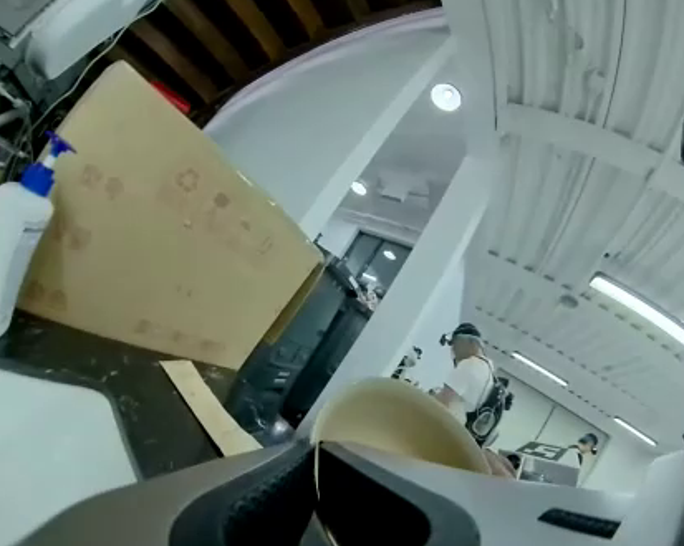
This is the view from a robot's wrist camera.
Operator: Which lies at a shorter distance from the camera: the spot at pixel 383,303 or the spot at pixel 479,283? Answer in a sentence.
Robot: For the spot at pixel 383,303 versus the spot at pixel 479,283, closer to the camera is the spot at pixel 383,303.
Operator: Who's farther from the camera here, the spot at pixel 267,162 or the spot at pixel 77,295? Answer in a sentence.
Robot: Out of the spot at pixel 267,162 and the spot at pixel 77,295, the one further from the camera is the spot at pixel 267,162.
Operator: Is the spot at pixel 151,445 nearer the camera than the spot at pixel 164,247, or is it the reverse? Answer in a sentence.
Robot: Between the spot at pixel 151,445 and the spot at pixel 164,247, the lens is nearest to the spot at pixel 151,445.
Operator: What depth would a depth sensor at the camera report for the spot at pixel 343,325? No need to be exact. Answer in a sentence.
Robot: The z-distance from the camera to the spot at pixel 343,325 is 68 inches.
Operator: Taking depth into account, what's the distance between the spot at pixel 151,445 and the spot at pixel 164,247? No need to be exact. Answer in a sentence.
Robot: In the real scene, the spot at pixel 151,445 and the spot at pixel 164,247 are separated by 11 inches, point to point.
